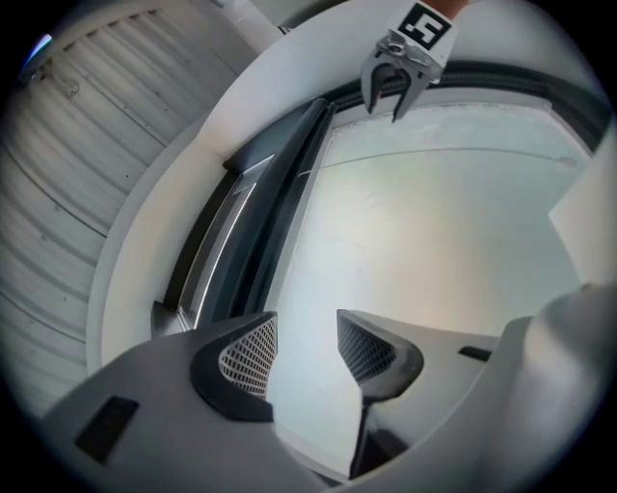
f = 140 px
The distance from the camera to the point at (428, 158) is 7.5 in.
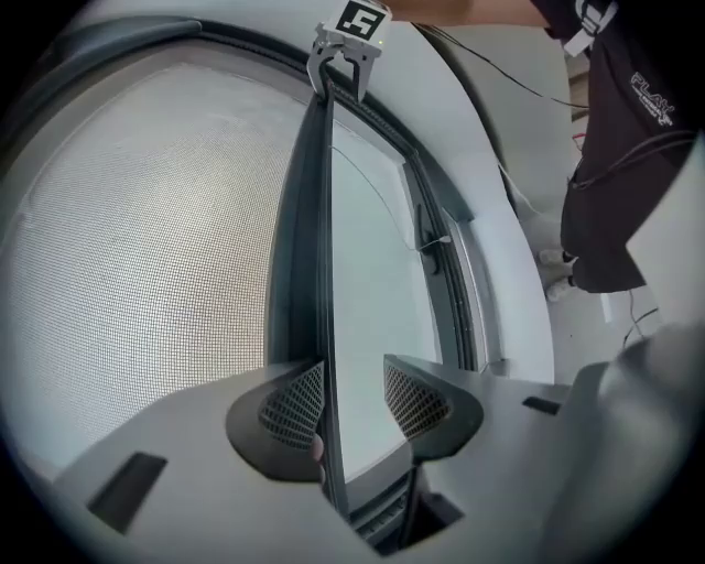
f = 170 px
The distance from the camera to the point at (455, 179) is 25.9 in.
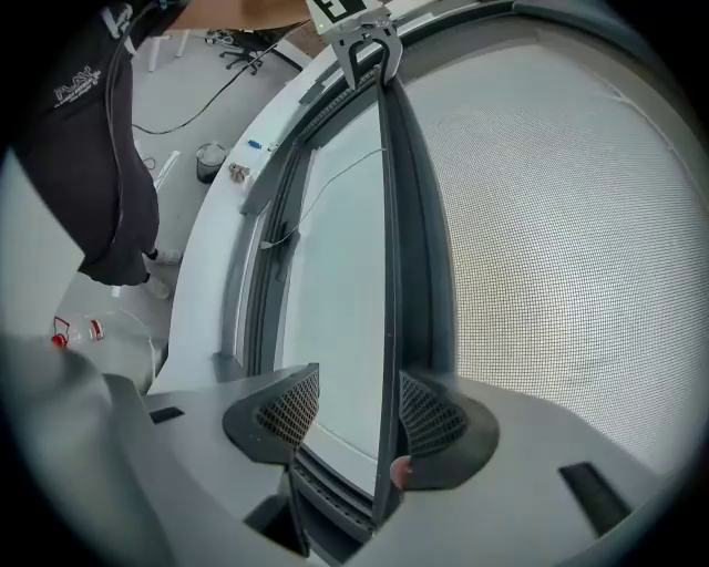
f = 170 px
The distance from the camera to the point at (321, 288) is 12.0 in.
